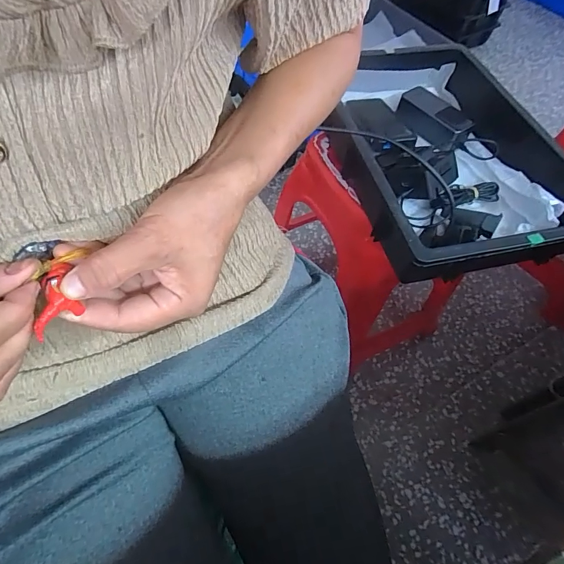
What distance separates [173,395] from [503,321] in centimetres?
99.9

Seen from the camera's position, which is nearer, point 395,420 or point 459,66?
point 459,66

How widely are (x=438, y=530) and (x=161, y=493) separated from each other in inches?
27.60

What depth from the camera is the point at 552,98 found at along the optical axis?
1.714 metres

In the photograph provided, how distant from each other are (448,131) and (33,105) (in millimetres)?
688

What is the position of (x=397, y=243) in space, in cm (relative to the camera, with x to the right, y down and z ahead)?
(15.4, -5.3, 54.6)

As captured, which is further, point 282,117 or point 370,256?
point 370,256

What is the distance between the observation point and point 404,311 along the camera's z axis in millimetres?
1045

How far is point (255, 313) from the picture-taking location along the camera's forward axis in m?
0.335

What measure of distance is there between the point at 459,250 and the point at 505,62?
186.8 cm

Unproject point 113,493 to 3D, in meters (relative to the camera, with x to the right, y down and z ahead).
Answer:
(-0.120, 0.149, 0.289)

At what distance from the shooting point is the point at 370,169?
21.32 inches

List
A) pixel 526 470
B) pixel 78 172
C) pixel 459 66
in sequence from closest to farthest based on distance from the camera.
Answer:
pixel 78 172 < pixel 459 66 < pixel 526 470

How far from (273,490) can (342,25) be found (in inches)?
16.43

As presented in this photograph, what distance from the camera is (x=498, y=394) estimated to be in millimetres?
987

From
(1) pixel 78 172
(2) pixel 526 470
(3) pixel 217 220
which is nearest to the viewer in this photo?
(1) pixel 78 172

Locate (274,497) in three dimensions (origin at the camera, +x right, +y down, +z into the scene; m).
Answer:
(-0.009, 0.210, 0.407)

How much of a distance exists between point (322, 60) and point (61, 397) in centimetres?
31.8

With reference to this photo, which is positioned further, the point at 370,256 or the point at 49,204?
the point at 370,256

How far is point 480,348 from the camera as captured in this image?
3.317 feet

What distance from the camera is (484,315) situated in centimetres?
107.1

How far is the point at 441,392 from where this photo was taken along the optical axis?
0.946 meters

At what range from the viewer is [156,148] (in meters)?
0.211
